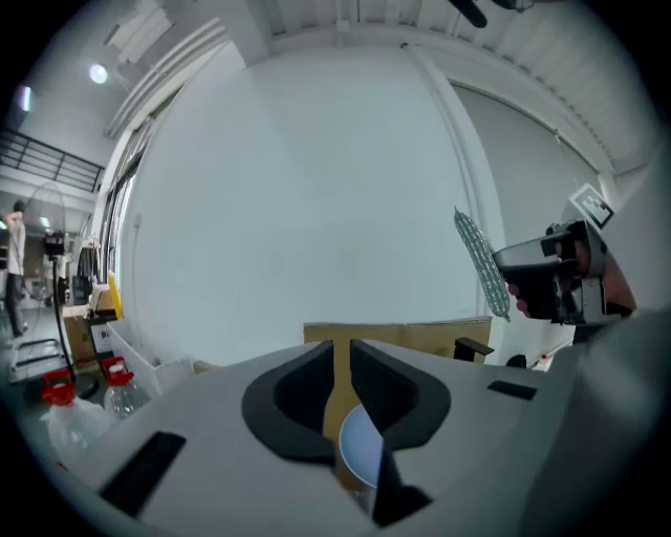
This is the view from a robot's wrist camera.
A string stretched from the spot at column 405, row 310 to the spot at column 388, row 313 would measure 0.052 m.
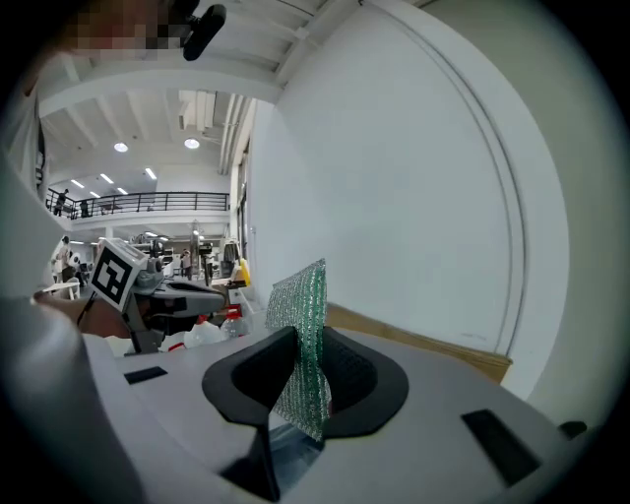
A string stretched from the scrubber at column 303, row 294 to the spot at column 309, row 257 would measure 0.605 m.
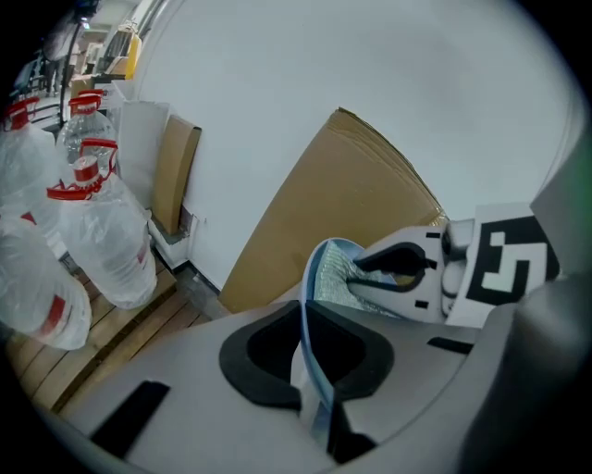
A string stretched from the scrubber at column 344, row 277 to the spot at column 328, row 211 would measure 0.174 m.
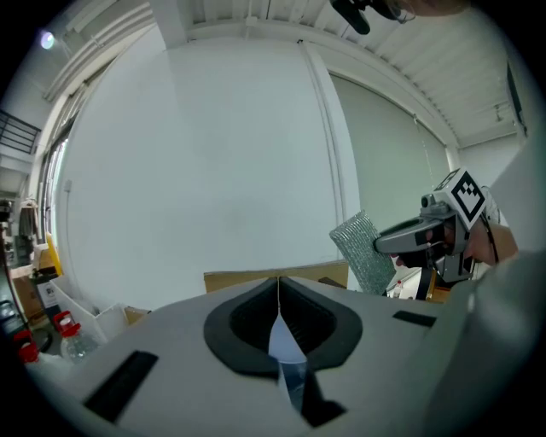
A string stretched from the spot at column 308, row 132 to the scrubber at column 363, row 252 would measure 0.588 m.
